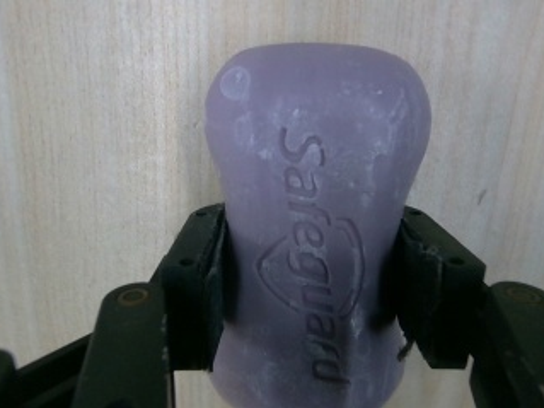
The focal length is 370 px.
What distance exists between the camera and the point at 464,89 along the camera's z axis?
10.5 centimetres

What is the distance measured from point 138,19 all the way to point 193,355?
8.5cm

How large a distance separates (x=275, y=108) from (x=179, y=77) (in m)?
0.045

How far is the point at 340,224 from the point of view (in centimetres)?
7.1

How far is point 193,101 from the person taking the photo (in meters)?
0.103

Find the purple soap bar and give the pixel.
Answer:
(318,214)

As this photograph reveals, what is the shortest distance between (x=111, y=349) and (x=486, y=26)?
11.9 centimetres

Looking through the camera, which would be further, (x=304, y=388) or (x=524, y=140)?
(x=524, y=140)

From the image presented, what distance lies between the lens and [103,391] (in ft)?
0.157

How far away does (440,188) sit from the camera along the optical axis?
11.0 centimetres

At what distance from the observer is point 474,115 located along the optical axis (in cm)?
10.6

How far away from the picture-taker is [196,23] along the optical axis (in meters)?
0.099

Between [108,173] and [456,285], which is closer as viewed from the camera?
[456,285]

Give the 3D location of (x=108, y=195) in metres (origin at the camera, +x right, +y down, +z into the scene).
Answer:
(-0.047, -0.002, 0.107)

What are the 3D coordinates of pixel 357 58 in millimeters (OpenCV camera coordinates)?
(16, -28, 70)

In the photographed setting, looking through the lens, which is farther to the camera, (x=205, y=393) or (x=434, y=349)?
(x=205, y=393)

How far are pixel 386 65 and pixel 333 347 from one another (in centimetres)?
5.7

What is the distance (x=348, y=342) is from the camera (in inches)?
3.01
